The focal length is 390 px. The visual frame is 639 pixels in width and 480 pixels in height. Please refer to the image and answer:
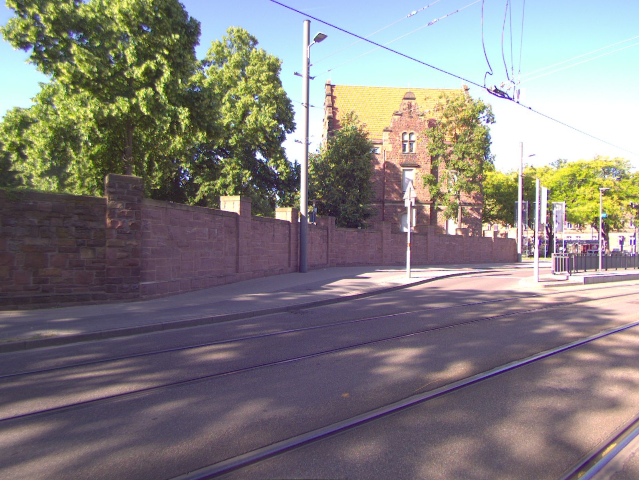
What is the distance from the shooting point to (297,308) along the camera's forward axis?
909cm

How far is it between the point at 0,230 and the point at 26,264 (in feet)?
2.51

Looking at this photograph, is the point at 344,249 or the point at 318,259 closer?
the point at 318,259

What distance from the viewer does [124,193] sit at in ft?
28.8

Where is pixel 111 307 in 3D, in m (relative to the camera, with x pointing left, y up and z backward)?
(4.19, -1.31, -7.77)

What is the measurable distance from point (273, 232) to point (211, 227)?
13.5ft

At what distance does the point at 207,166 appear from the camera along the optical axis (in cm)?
3353

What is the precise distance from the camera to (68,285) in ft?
27.0

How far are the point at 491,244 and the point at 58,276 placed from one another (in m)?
33.1

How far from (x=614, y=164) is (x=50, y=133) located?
2319 inches

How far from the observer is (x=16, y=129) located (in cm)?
1619

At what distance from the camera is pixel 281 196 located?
1339 inches

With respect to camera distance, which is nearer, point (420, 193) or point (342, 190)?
point (342, 190)

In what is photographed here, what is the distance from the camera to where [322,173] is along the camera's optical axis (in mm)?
26217

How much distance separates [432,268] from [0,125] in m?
20.7

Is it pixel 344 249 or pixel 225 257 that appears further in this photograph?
pixel 344 249

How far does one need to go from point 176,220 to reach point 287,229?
6.88m

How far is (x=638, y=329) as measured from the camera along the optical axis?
7.43m

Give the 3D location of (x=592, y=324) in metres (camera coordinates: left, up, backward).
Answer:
(-5.30, -1.57, -7.79)

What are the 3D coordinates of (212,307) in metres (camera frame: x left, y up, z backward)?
(2.26, -1.36, -8.21)

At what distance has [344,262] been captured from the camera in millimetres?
22209

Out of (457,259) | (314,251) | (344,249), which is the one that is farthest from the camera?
(457,259)

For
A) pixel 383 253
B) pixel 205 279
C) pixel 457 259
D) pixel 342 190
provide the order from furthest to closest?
pixel 457 259, pixel 342 190, pixel 383 253, pixel 205 279
